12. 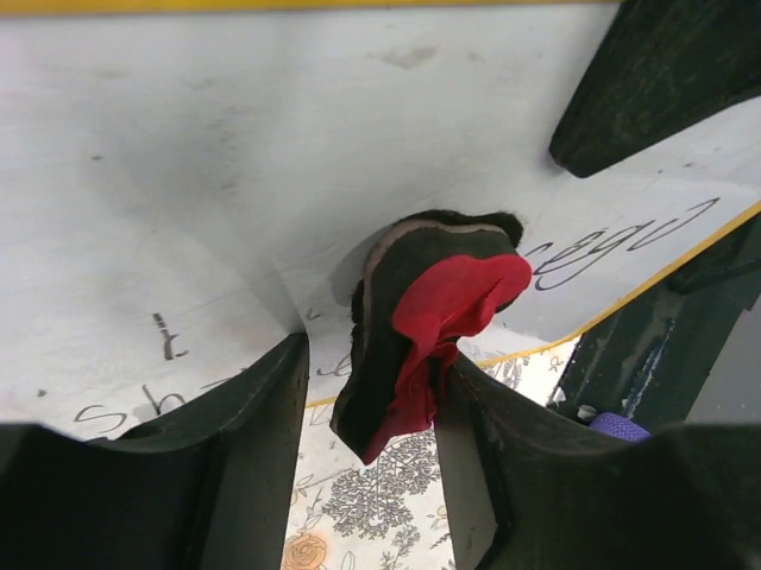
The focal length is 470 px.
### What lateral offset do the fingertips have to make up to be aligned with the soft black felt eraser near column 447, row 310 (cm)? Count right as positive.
1.9

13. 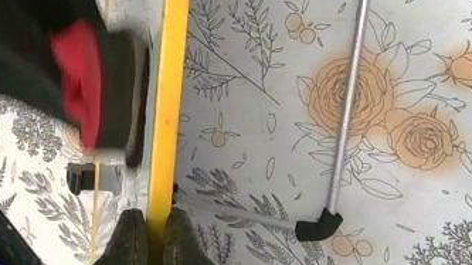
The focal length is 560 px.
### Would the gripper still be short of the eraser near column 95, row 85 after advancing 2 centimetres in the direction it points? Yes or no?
yes

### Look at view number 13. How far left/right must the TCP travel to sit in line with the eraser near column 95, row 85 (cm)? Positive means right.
-1.7

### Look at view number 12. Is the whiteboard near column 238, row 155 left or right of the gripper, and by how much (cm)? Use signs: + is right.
-2.0

